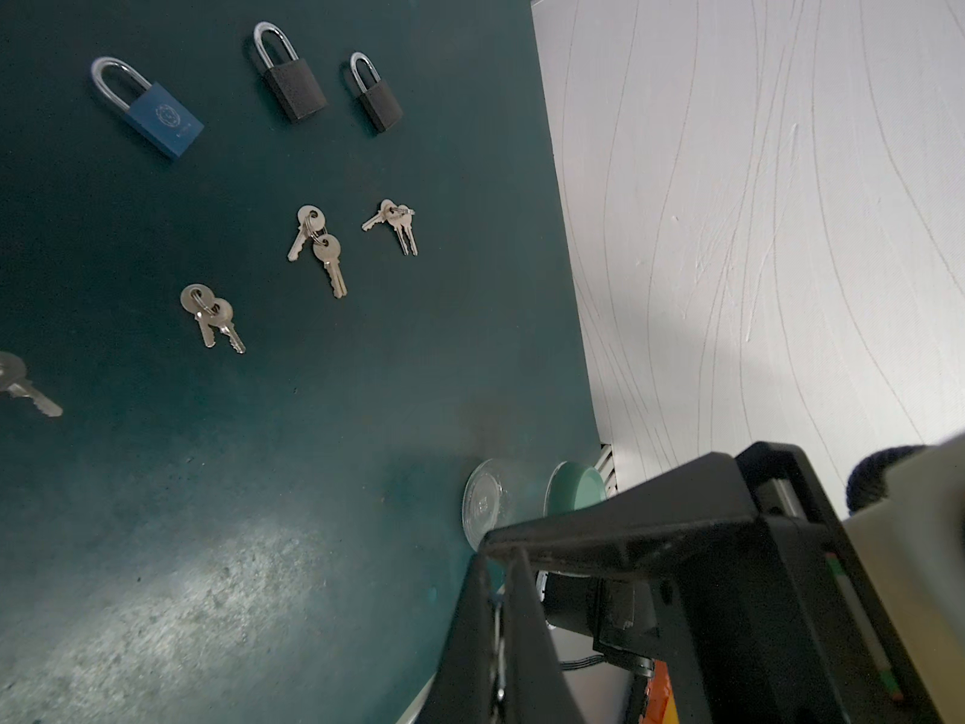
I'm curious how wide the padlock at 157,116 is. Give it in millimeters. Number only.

23

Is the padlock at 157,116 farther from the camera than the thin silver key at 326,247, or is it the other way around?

thin silver key

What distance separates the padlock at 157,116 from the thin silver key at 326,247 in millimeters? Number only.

102

